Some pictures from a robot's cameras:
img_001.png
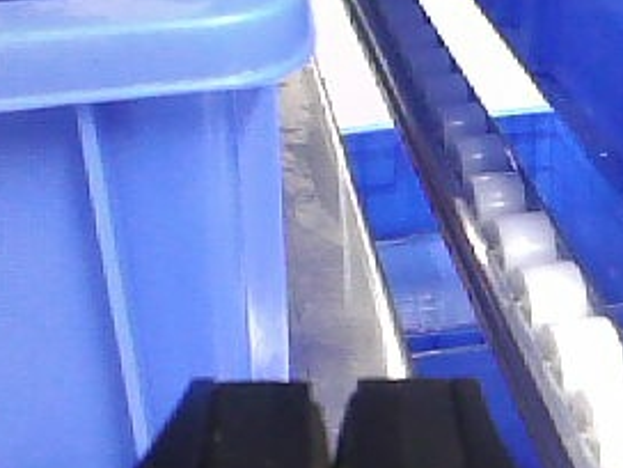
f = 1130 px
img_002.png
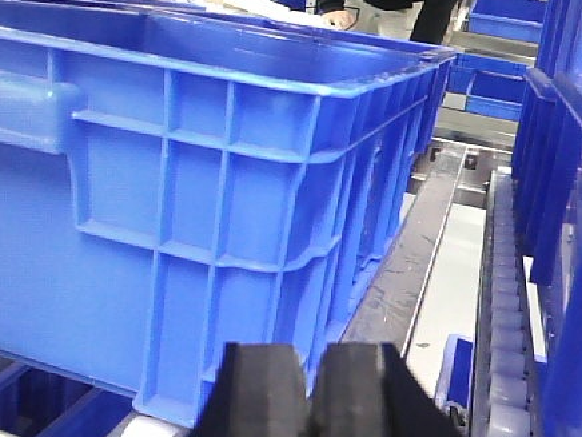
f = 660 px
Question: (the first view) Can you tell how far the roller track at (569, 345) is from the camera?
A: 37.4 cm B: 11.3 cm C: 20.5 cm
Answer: A

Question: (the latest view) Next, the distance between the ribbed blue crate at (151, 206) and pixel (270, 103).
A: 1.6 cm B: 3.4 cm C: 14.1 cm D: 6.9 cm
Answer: D

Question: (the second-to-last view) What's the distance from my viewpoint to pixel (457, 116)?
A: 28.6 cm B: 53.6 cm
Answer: B

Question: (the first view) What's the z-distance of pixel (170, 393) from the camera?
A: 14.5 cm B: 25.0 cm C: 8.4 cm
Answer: B

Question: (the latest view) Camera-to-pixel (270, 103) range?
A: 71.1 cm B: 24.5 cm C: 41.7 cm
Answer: B

